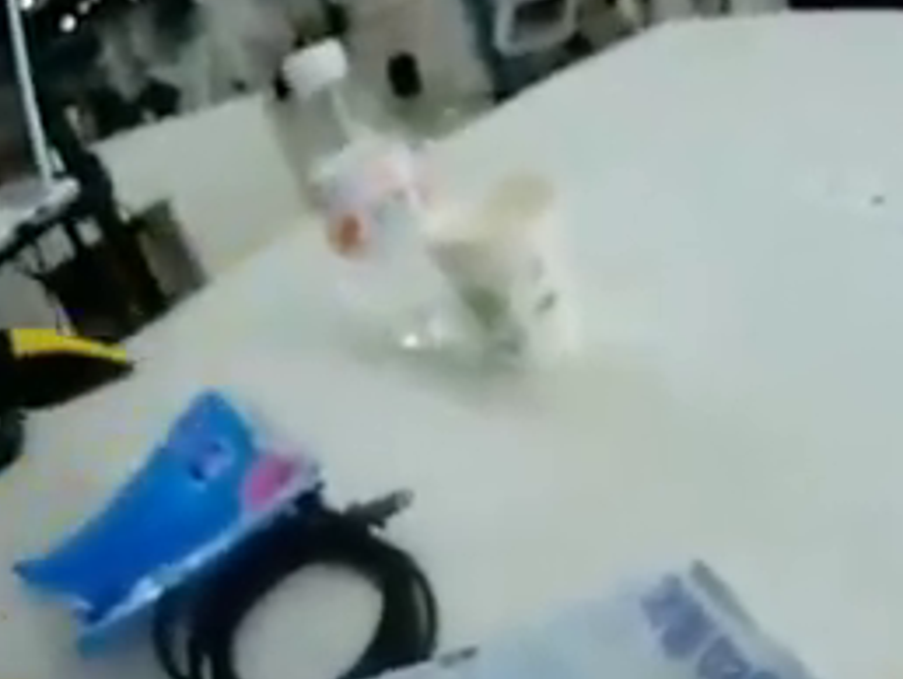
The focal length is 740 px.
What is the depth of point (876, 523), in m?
0.22
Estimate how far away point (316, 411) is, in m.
0.40
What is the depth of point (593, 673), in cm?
20.7
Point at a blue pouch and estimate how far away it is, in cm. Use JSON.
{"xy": [218, 477], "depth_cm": 32.2}
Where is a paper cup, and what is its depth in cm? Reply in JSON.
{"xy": [498, 250], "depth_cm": 32.7}
